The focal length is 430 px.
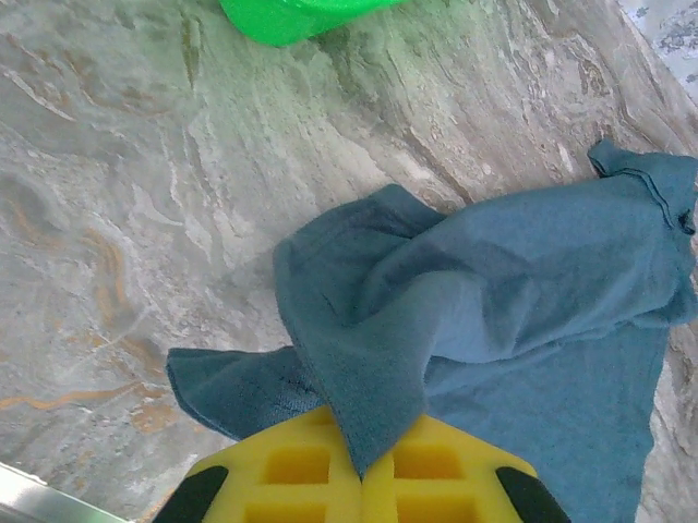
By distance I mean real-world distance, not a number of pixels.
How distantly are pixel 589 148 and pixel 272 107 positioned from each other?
35.4 centimetres

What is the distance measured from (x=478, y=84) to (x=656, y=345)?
0.34m

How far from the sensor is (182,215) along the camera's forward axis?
0.27m

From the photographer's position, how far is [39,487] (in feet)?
0.74

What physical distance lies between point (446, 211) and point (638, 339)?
266 mm

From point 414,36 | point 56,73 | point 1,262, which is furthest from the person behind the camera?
point 414,36

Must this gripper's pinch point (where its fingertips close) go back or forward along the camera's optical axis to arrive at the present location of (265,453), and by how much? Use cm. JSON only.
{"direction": "back", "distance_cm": 2.4}

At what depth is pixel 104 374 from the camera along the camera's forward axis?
0.800ft

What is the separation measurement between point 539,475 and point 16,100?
1.544ft

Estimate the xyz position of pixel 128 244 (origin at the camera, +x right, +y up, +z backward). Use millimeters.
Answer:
(-137, 11, -258)

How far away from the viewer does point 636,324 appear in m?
0.44

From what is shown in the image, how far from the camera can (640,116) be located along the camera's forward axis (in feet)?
1.70

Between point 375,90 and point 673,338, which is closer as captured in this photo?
point 375,90

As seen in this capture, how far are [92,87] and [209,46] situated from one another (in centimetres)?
8.2

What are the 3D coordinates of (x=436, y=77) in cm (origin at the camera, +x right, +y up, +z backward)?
(7.4, 16.5, -38.2)

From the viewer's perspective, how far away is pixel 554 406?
1.268ft

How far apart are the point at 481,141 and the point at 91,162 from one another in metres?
0.32

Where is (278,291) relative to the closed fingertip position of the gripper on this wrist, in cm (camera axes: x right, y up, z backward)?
(-5.2, 1.5, -19.3)

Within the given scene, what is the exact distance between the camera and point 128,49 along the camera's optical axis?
27.2 cm

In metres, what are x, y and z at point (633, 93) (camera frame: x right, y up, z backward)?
(0.341, 0.207, -0.517)

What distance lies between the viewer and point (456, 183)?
0.38m

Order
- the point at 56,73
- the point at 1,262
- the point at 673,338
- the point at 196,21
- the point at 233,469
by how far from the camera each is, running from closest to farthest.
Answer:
1. the point at 233,469
2. the point at 1,262
3. the point at 56,73
4. the point at 196,21
5. the point at 673,338

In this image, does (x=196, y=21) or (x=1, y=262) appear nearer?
(x=1, y=262)

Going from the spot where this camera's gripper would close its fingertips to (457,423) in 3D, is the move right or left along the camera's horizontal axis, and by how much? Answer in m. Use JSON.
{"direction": "right", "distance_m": 0.081}

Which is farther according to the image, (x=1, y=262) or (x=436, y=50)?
(x=436, y=50)

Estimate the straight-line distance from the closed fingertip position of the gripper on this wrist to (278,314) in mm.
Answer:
205

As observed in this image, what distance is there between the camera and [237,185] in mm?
291
